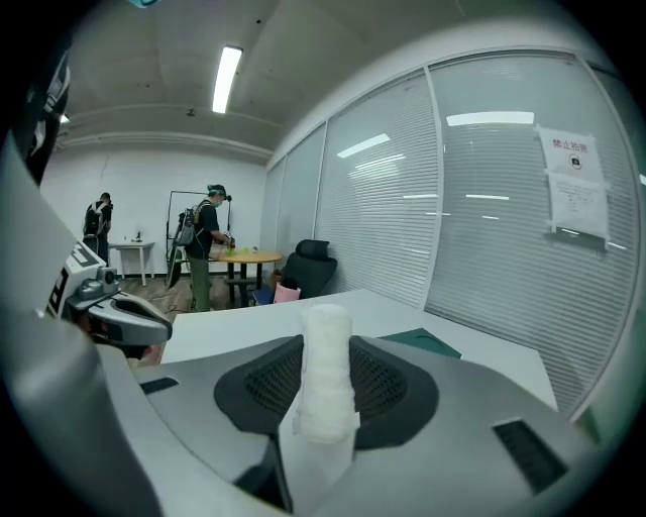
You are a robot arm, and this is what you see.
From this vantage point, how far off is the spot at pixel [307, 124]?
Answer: 171 cm.
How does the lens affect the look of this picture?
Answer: Fisheye distortion with dark, rounded corners.
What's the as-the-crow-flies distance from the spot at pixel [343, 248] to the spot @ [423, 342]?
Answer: 94 cm.
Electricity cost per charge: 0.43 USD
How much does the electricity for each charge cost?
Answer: 0.43 USD
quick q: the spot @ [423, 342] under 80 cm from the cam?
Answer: Yes.
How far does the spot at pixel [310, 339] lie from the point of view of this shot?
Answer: 10 cm.
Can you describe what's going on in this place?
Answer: This is a wide fisheye view of an indoor workspace with white walls and glass partitions fitted with blinds. A grey gripper holds a white cylindrical object in the foreground, near a white table. In the background, two people wearing backpacks stand near tables, one of them at a round table.
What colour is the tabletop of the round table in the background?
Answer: The round tabletop is a yellowish wood colour.
